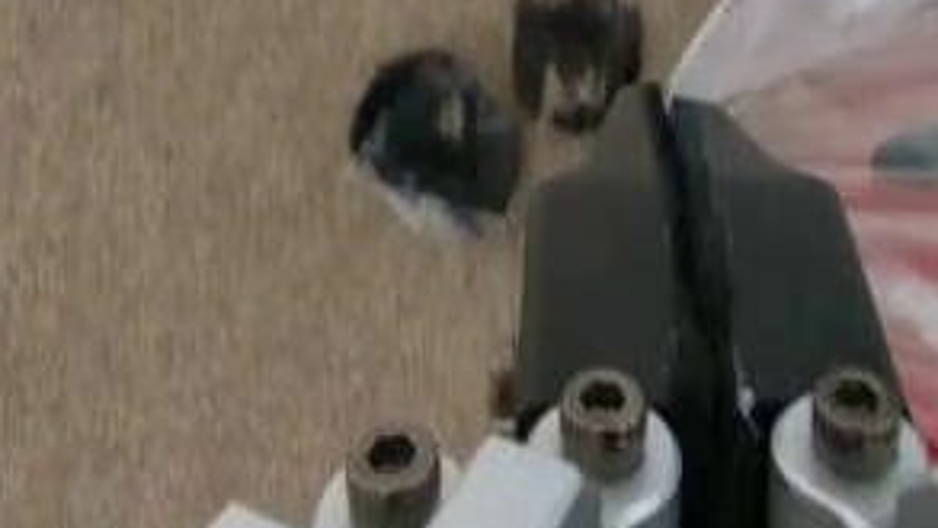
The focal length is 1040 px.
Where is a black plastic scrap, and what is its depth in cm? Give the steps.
Location: (574, 46)
Edges: (513, 60), (641, 60)
Apparent span = 641 - 513 = 128 px
True span ≈ 6.3 cm
Distance = focal length * true span / apparent span = 1040 * 6.3 / 128 = 51.2 cm
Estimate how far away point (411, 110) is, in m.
0.460
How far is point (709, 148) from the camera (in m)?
0.125
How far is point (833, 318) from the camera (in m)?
0.103
